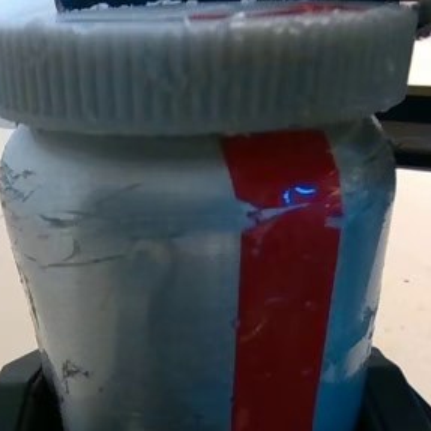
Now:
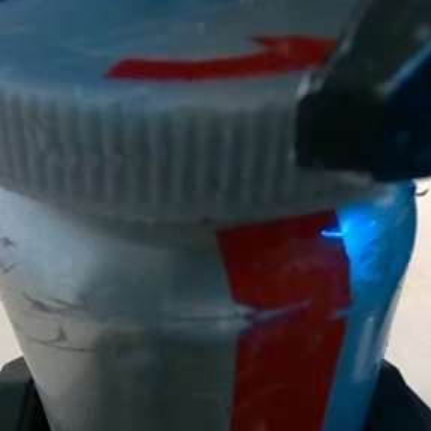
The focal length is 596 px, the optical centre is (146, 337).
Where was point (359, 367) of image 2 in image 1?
on the gripper
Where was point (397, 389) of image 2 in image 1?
on the gripper
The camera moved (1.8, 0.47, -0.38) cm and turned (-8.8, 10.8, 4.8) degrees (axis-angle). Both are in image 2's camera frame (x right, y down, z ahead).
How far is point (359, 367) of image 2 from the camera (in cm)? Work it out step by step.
Match in image 1: it moves with the camera, so can't triangulate
Depth ≈ 7.3 cm
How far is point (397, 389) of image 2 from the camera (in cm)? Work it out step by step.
Match in image 1: it moves with the camera, so can't triangulate
Depth ≈ 9.3 cm
